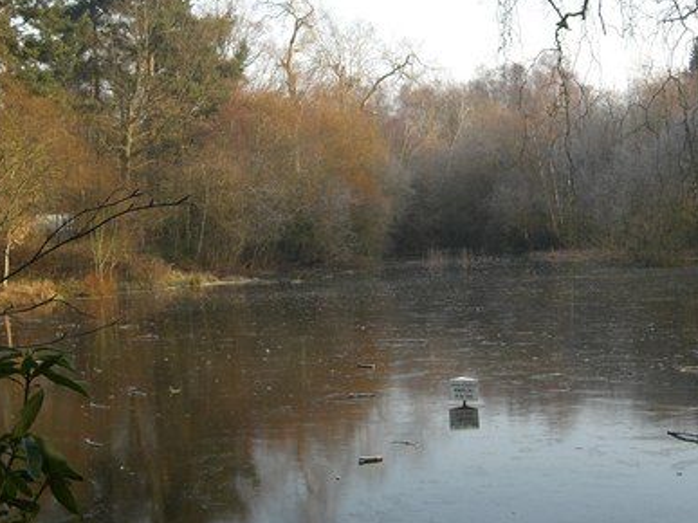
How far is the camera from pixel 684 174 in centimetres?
474

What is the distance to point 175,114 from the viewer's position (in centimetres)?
3654

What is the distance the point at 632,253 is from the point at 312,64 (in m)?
17.6

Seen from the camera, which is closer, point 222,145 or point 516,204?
point 222,145

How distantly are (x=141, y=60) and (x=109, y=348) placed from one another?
21.1m

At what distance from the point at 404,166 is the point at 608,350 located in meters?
35.8

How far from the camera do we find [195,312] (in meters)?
24.6

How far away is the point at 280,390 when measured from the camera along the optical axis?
1320cm

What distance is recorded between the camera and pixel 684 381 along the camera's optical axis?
1298 centimetres

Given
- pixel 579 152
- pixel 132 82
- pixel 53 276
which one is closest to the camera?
pixel 579 152

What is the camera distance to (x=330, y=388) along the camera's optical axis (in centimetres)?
1319

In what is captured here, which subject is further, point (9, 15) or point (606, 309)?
point (9, 15)

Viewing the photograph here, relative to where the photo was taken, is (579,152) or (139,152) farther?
(139,152)

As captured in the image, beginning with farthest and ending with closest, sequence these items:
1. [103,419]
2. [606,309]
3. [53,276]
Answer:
1. [53,276]
2. [606,309]
3. [103,419]

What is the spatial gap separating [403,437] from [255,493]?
233 centimetres

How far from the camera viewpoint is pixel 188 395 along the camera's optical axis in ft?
42.5

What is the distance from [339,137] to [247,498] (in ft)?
115

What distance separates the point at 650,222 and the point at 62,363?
3767cm

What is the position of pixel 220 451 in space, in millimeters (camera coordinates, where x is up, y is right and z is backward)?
(-1832, -1234, -9785)

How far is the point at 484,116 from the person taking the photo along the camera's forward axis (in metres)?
48.6

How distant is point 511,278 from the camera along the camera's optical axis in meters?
33.7

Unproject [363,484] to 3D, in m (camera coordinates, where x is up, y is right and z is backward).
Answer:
(-1.88, 0.12, -8.59)

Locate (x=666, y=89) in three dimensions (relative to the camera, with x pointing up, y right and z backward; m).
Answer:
(0.68, 1.25, -4.06)
